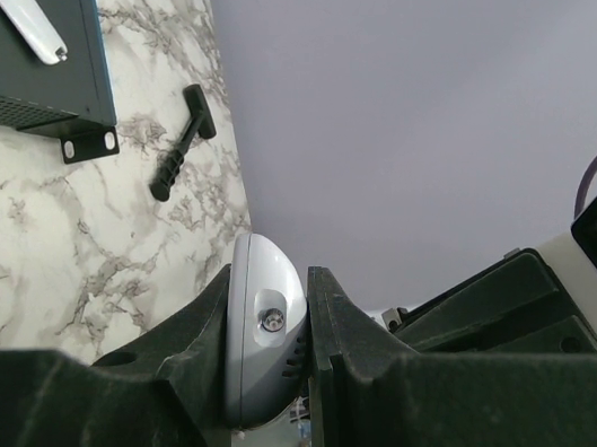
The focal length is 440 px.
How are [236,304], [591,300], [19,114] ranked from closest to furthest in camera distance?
1. [236,304]
2. [591,300]
3. [19,114]

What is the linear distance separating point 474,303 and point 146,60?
16.60 inches

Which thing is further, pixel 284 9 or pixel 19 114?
pixel 284 9

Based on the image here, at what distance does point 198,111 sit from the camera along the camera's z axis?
57.6cm

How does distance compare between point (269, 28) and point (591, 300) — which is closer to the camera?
point (591, 300)

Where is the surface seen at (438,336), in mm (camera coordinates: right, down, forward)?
(64, 52, 202)

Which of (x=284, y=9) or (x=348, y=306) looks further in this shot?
(x=284, y=9)

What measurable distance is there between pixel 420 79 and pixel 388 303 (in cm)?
40.5

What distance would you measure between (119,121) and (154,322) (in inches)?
7.31

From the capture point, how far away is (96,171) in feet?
1.154

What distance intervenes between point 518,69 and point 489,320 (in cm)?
67.8

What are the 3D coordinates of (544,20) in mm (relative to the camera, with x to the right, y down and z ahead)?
(408, -336, 723)

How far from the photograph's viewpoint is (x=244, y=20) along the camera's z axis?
31.11 inches

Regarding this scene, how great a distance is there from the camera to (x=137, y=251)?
39.4 centimetres

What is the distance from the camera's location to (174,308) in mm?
451

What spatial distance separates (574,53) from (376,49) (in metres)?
0.326

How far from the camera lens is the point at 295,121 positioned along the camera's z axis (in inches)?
31.53

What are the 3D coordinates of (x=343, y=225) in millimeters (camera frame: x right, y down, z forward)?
(83, 3, 815)

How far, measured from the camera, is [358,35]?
2.523ft

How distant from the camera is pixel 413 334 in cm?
20.4

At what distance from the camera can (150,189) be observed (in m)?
0.438

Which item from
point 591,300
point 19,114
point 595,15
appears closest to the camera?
point 591,300

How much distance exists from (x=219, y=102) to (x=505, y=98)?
1.585 ft
